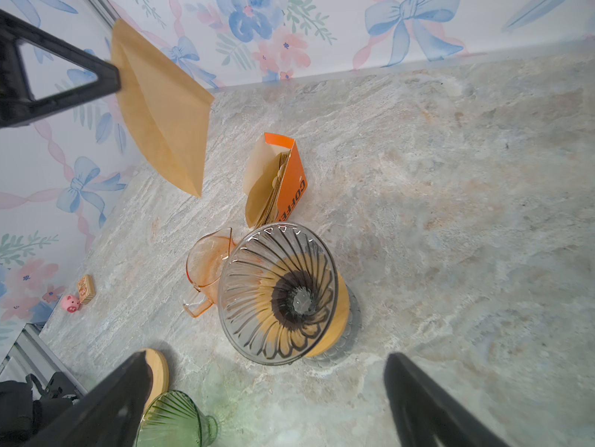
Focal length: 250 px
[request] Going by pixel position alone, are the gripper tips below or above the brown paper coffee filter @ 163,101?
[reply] Below
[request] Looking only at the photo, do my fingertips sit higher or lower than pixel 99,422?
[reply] Higher
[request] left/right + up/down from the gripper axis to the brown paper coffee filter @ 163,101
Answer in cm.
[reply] Left by 8.3 centimeters, up by 7.8 centimeters
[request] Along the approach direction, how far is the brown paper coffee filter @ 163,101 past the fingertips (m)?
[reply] Roughly 0.168 meters
